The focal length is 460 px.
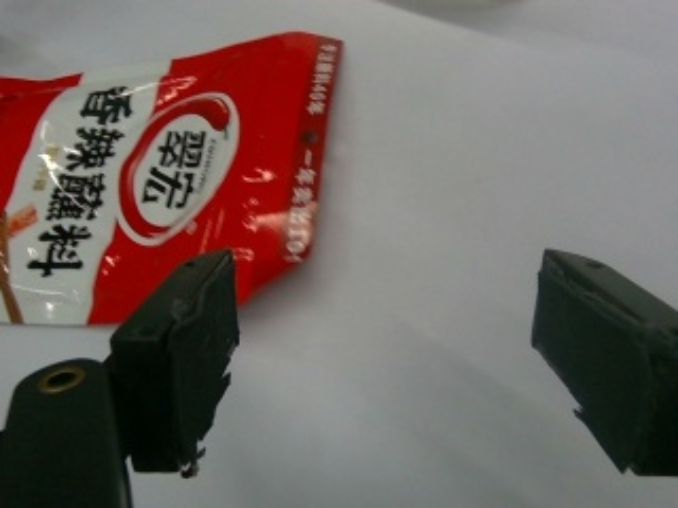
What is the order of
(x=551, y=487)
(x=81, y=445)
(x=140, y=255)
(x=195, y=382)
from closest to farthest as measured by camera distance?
(x=81, y=445) → (x=195, y=382) → (x=551, y=487) → (x=140, y=255)

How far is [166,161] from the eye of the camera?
0.725 feet

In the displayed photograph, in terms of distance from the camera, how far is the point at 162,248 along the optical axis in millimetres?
196

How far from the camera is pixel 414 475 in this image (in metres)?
0.14

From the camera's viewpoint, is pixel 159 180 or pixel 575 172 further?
pixel 159 180

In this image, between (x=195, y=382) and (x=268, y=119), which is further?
(x=268, y=119)

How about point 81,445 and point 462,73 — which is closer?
point 81,445

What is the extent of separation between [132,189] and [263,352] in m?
0.10

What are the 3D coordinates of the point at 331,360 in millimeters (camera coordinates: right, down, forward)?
(-3, 39, 169)

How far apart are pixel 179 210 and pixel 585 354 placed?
173mm

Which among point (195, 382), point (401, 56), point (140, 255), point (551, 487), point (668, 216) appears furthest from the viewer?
point (401, 56)

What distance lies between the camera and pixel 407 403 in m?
0.15

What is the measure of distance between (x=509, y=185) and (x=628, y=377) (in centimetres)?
12.4

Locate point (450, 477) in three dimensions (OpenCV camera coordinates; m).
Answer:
(0.035, 0.069, 0.142)

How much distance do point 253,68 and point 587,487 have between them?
223 mm

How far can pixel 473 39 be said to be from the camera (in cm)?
22.2

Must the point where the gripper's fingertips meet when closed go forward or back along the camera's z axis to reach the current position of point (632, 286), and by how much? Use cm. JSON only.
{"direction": "back", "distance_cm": 3.4}

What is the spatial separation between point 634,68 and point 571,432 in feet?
0.51

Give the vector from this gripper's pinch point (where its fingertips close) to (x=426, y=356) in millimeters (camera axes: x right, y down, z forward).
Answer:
(20, 30, 49)

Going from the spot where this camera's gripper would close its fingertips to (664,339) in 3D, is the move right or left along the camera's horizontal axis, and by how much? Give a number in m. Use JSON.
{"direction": "right", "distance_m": 0.035}

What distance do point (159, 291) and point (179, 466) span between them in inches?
1.14

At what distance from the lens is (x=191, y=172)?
21.3cm

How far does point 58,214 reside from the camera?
0.727ft

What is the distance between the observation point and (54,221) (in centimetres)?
22.1

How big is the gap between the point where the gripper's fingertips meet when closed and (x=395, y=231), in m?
0.08

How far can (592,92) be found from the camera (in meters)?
0.19

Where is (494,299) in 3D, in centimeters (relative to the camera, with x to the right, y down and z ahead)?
(5.6, 1.6, 16.4)
